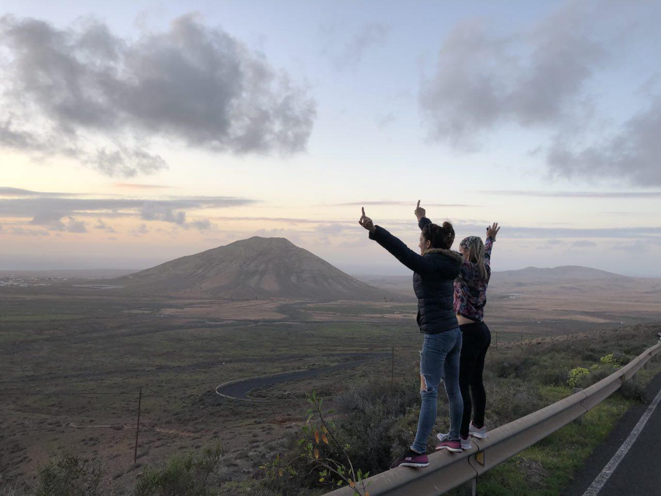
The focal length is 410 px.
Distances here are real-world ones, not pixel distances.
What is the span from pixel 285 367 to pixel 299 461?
130 ft

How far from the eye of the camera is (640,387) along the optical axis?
8.71m

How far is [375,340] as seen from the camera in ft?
227

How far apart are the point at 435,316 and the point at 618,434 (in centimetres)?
491

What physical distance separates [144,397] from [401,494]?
33.5 m

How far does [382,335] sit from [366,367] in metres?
34.9

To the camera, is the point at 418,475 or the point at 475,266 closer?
the point at 418,475

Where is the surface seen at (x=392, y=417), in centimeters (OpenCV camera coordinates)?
(114, 312, 764)

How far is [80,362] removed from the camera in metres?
48.8

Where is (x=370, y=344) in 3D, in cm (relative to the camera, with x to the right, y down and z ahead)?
(601, 1473, 6306)

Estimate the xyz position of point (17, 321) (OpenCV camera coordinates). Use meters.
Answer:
(-58.53, 13.65, 77.44)

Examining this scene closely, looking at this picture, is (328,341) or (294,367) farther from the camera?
(328,341)

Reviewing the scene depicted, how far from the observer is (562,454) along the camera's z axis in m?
5.33

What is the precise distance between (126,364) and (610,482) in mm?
52131

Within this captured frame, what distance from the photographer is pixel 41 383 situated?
37969 mm

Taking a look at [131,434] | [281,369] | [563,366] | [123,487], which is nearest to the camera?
[123,487]

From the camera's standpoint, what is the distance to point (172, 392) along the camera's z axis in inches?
1304

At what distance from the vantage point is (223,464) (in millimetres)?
9219

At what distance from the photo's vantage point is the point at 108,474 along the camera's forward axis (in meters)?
13.6

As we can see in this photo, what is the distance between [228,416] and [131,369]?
26429 mm

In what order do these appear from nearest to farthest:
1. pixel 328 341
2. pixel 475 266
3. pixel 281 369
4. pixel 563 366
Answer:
pixel 475 266 < pixel 563 366 < pixel 281 369 < pixel 328 341

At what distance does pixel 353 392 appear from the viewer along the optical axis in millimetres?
11477

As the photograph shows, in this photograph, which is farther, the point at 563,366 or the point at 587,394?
the point at 563,366
